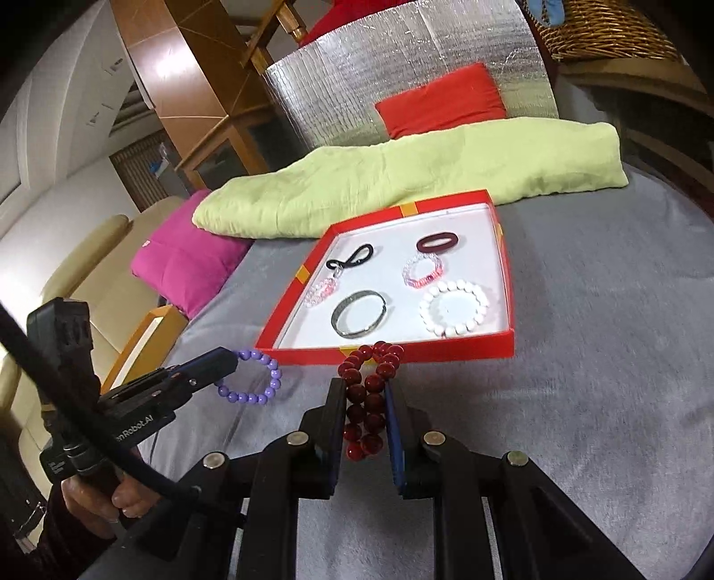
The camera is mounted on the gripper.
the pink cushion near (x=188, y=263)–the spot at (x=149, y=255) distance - 176 millimeters
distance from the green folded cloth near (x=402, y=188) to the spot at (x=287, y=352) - 315 millimeters
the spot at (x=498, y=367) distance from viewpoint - 184 millimeters
